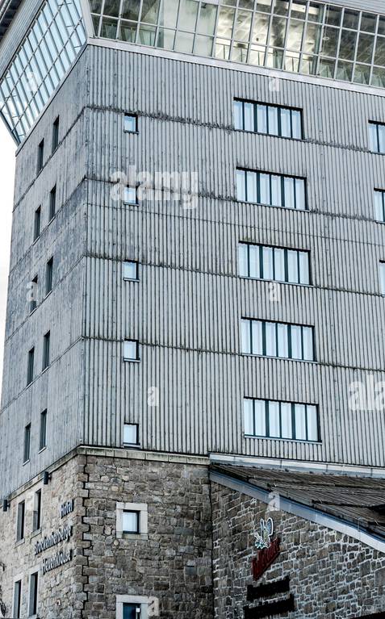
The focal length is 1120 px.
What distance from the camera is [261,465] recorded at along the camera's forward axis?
42929 mm

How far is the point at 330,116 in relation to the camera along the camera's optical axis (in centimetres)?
4864

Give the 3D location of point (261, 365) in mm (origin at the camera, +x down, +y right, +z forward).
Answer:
(2201, 2719, 44286)

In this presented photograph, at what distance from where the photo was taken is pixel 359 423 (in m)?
45.1

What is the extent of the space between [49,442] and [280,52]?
19453 millimetres

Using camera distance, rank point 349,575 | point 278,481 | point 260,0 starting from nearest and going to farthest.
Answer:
point 349,575
point 278,481
point 260,0

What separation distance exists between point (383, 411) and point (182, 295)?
9.47m

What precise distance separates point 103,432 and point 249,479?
19.3 feet

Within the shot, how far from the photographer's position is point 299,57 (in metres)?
48.6

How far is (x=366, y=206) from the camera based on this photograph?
48243mm

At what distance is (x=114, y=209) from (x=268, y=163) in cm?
735

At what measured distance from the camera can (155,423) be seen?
41.9m

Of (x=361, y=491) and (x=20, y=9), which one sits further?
(x=20, y=9)

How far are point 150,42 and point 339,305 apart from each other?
44.3ft

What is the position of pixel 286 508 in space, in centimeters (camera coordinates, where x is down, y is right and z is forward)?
(620, 292, 3572)

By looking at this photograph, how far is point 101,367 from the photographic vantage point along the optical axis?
137ft

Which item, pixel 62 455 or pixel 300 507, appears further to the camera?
pixel 62 455

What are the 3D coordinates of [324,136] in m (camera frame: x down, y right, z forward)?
(-7.48, 5.74, 48.24)

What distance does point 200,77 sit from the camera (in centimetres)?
4678

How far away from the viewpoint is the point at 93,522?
131 ft

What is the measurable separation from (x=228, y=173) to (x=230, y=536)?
593 inches

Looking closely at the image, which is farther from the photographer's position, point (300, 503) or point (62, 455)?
point (62, 455)

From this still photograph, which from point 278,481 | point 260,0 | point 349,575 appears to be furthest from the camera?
point 260,0
